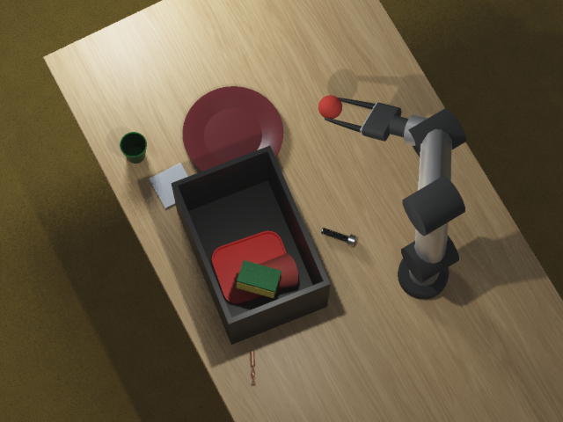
Query: Estimate the real-world distance between the plate at (230, 126) and the point at (104, 218).
Result: 0.73m.
Query: Now find how far the bolt at (340, 236) is from the point at (367, 411).
Result: 0.45m.
Query: How far from the cup at (134, 147) is the point at (86, 222)?
Result: 0.64m.
Query: From this vantage point, how far off is the sponge at (259, 279)?
Result: 3.54m.
Query: Which one is more in the foreground, the point at (104, 218) or the cup at (134, 147)?
Result: The cup at (134, 147).
Query: I need to know if the bolt at (340, 236) is closer than 2m to the camera.
Result: Nope.
